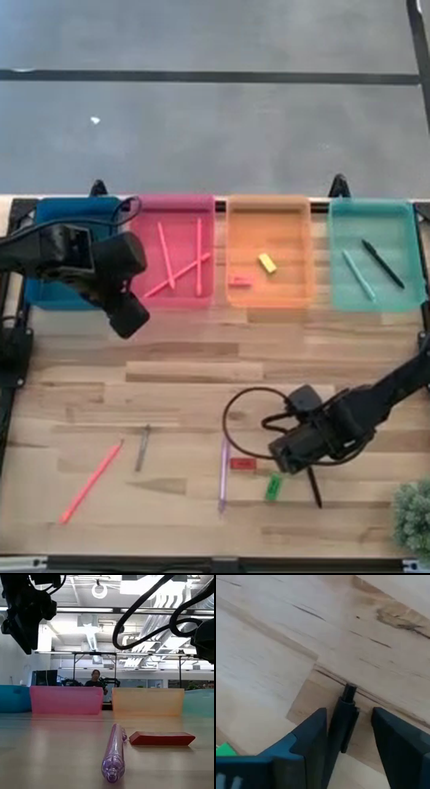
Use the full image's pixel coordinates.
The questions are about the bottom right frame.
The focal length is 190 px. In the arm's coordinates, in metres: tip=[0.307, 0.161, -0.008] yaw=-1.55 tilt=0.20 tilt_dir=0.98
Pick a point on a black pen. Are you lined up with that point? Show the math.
Black pen: pixel (345, 718)
Spot straight below the gripper: (353, 715)
Offset right in the image ≈ -0.004 m
Offset up in the image ≈ 0.000 m
Image right, in the arm's axes = (cos(yaw), sin(yaw)) = (cos(-1.55), sin(-1.55)) = (0.021, -1.000)
Image up, in the arm's axes = (-sin(yaw), cos(yaw)) = (1.000, 0.021)
Move = offset right * image right + offset up * image up = -0.004 * (0.021, -1.000) + 0.000 * (1.000, 0.021) = (0.000, 0.004) m
Goal = tip + move = (0.307, 0.161) + (0.000, 0.004) = (0.307, 0.165) m
Length of the move = sqrt(0.000^2 + 0.004^2) = 0.004 m
Lined up (within 0.02 m)? 0.004 < 0.02, so yes
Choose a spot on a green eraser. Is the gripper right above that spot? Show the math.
Green eraser: pixel (224, 750)
Spot straight below the gripper: (353, 715)
Offset right in the image ≈ -0.083 m
Offset up in the image ≈ -0.028 m
Image right, in the arm's axes = (cos(yaw), sin(yaw)) = (cos(-1.55), sin(-1.55)) = (0.021, -1.000)
Image up, in the arm's axes = (-sin(yaw), cos(yaw)) = (1.000, 0.021)
Move = offset right * image right + offset up * image up = -0.083 * (0.021, -1.000) + (-0.028) * (1.000, 0.021) = (-0.030, 0.082) m
Goal = tip + move = (0.307, 0.161) + (-0.030, 0.082) = (0.277, 0.243) m
Length of the move = sqrt((-0.030)^2 + 0.082^2) = 0.087 m
Lined up (within 0.02 m)? 0.087 >= 0.02, so no
